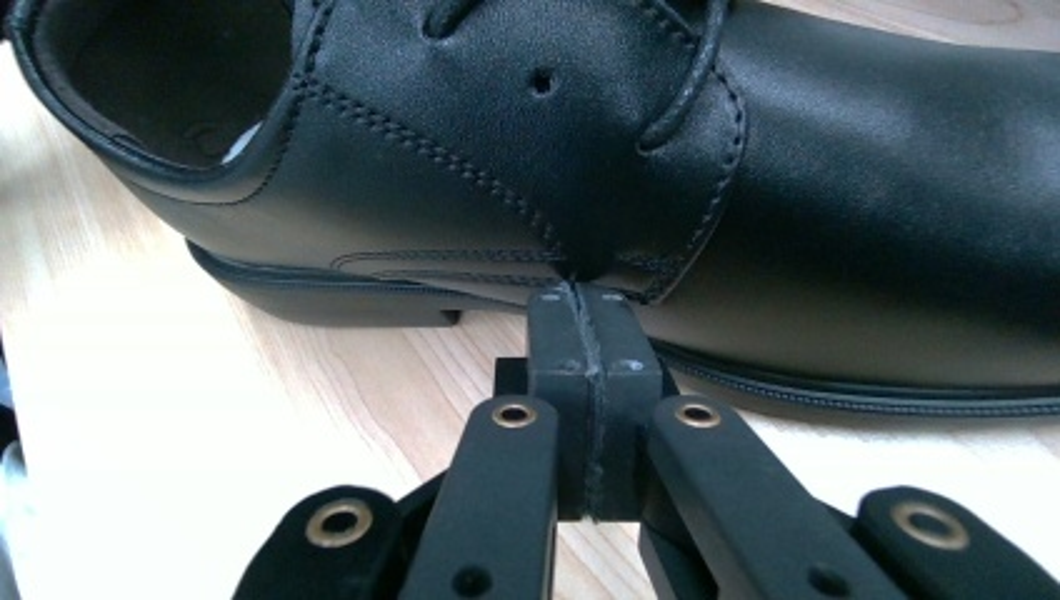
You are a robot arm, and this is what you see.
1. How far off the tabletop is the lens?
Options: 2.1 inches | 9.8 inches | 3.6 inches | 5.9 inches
5.9 inches
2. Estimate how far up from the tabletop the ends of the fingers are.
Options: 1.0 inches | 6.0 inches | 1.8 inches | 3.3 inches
1.8 inches
